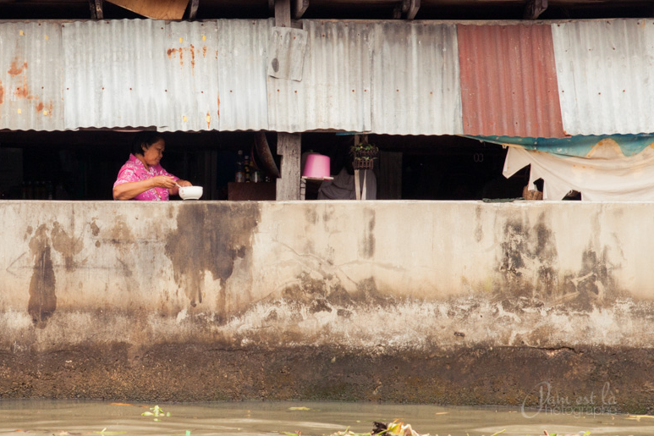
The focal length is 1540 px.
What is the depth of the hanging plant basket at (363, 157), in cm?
1528.9
